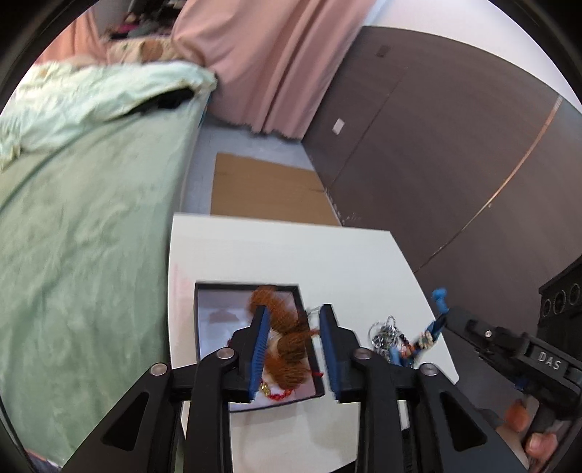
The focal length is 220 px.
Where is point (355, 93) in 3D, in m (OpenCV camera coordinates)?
(0.396, -0.898, 1.150)

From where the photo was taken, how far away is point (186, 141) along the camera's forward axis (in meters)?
0.476

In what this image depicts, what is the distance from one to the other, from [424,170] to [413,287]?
581 millimetres

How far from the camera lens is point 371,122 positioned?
1.028 metres

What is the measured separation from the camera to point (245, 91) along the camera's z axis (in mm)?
1284

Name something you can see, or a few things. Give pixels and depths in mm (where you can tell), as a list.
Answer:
- black-rimmed box [198,320]
- white table [291,250]: 336 mm

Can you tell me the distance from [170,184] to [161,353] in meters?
0.281

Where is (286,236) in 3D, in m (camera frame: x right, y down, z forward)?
(-0.006, 0.000, 0.352)

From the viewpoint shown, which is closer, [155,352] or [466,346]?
[155,352]

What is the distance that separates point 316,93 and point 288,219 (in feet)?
3.401

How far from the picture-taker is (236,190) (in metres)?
1.092

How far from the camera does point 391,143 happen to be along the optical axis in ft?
2.976

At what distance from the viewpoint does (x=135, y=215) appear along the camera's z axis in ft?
0.875

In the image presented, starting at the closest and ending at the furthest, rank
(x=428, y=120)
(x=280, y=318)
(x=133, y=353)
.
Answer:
(x=280, y=318) → (x=133, y=353) → (x=428, y=120)

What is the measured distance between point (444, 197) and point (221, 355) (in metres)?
0.845

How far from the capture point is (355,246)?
40.1cm

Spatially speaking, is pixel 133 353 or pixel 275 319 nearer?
pixel 275 319

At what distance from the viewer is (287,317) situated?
12.1 cm
